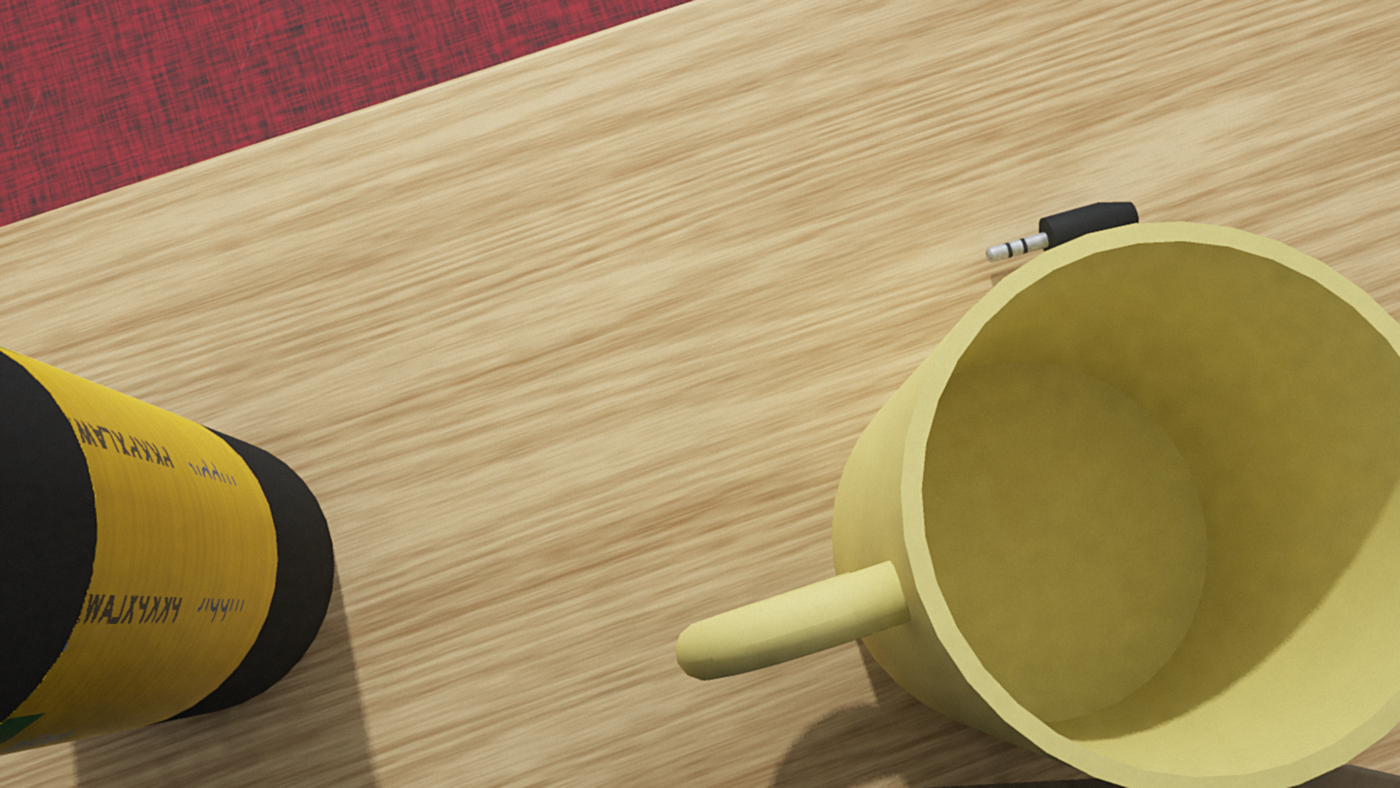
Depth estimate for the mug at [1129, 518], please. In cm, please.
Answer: 28 cm.
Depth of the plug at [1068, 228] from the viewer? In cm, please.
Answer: 29 cm.
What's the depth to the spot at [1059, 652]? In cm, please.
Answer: 28 cm.
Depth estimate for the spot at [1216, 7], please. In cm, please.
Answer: 31 cm.
